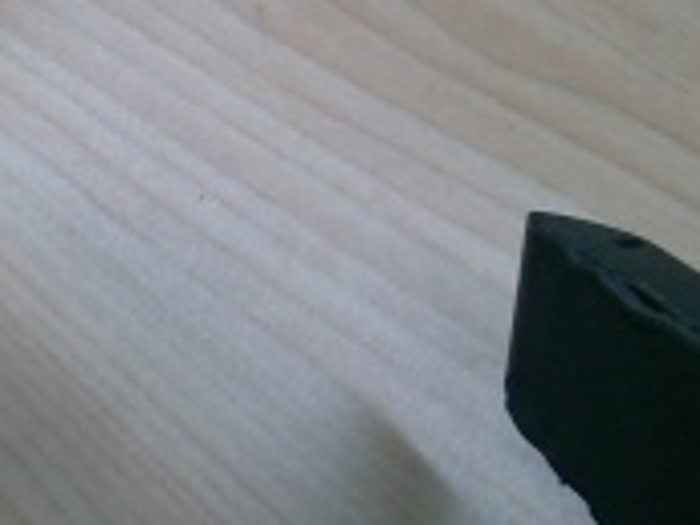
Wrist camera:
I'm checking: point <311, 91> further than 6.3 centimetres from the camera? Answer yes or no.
yes
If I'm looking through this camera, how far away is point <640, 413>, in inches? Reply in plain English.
Looking through the camera, point <640, 413> is about 3.3 inches away.
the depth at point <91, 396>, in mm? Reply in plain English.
Along the camera's viewing axis, point <91, 396> is 113 millimetres out.
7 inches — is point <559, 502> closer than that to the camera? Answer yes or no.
yes
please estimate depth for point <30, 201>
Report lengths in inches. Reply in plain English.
Point <30, 201> is at a depth of 4.8 inches.
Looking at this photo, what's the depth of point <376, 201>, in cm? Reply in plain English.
Looking through the camera, point <376, 201> is about 13.9 centimetres away.
